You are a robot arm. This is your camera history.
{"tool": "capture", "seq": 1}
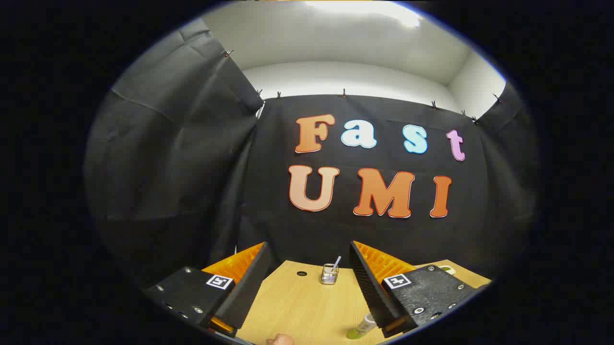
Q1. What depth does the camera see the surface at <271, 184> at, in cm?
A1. about 94.8 cm

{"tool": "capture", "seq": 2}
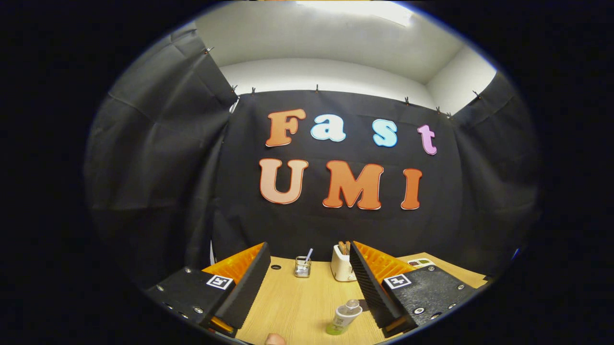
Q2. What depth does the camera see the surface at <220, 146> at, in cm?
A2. about 94.6 cm

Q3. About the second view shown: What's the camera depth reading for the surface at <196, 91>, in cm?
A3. about 56.5 cm

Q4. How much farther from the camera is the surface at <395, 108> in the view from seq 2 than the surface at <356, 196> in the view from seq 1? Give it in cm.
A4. 19.0 cm

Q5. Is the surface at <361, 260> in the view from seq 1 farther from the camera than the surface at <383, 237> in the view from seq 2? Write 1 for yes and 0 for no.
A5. 0

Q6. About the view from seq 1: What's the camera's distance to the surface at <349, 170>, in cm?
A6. about 89.1 cm

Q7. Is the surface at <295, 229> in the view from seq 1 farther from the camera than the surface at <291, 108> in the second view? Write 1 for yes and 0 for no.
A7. 0

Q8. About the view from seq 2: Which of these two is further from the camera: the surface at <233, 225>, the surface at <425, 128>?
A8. the surface at <425, 128>

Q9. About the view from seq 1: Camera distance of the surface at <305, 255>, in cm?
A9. about 82.7 cm

